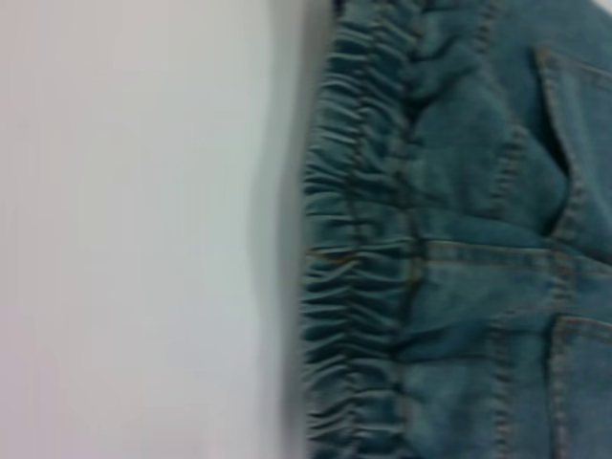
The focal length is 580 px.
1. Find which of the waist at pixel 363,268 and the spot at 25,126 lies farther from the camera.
The waist at pixel 363,268
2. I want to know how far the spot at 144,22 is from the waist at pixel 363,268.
5 in
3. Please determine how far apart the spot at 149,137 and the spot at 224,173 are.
1 in
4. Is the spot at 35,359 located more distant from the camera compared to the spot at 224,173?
No
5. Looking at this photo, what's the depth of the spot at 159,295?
8 in
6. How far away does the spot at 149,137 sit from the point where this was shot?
8 in
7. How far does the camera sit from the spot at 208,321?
8 in
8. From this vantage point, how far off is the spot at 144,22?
8 in
